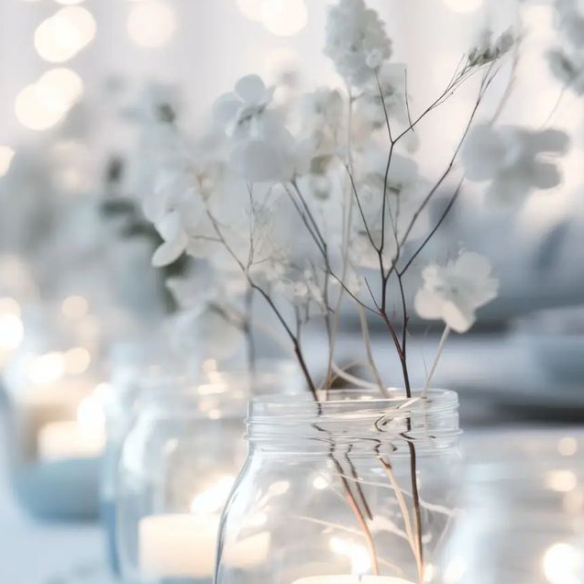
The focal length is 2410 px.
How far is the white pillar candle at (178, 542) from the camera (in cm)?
106.4
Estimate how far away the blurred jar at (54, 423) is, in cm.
153.8
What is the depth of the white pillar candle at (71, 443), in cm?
150.1
